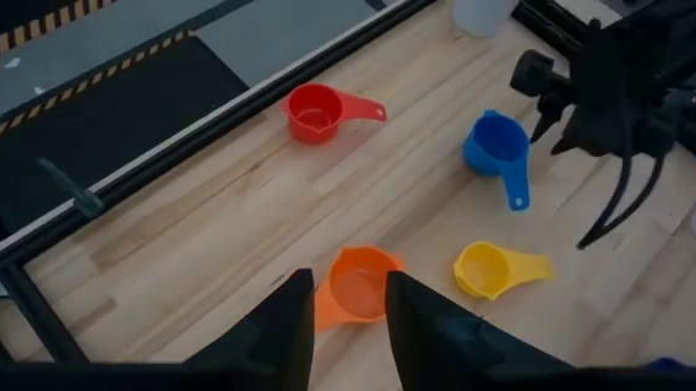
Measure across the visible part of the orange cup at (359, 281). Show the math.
Actual span ~ 9.4 cm
Edges: (343, 322), (373, 248)
Span in the image = sqrt((373 - 343)**2 + (322 - 248)**2) = 80 px
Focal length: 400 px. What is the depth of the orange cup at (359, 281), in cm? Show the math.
Depth = focal length * actual span / span in the image = 400 * 9.4 / 80 = 47.0 cm
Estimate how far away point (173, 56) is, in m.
1.623
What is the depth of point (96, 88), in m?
1.519
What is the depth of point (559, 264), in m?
0.530
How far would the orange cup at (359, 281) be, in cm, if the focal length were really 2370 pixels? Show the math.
Depth = focal length * actual span / span in the image = 2370 * 9.4 / 80 = 278.5 cm
